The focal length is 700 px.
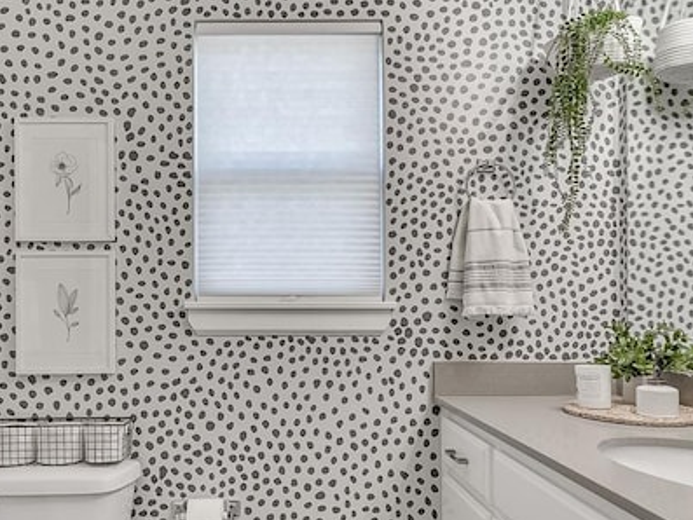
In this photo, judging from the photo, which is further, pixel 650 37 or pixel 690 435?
pixel 650 37

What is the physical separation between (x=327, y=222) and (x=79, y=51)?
99 cm

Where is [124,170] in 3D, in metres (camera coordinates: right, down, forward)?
(-0.73, -0.29, 2.28)

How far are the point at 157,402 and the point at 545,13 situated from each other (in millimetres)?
1821

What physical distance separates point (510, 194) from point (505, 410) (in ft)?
2.44

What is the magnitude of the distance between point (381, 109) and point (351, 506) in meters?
1.32

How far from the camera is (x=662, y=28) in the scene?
2.09 metres

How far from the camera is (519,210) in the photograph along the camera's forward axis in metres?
2.38

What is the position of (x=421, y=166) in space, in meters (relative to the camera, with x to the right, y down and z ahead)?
(0.25, -0.31, 2.36)

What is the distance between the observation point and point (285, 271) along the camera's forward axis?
2275 millimetres

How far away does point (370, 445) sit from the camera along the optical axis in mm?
2306

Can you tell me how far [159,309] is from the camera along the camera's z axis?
7.44 feet

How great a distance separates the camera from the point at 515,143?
2385mm

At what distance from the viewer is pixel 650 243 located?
7.14 ft

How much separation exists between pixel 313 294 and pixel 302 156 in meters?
0.45

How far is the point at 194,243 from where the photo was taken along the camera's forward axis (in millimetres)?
2257

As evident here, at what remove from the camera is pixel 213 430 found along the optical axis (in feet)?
7.43

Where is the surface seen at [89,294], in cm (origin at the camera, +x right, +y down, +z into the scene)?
(-83, 11, 224)

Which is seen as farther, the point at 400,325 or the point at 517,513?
the point at 400,325

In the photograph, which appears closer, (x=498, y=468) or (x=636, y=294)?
(x=498, y=468)

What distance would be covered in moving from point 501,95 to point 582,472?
1436 millimetres
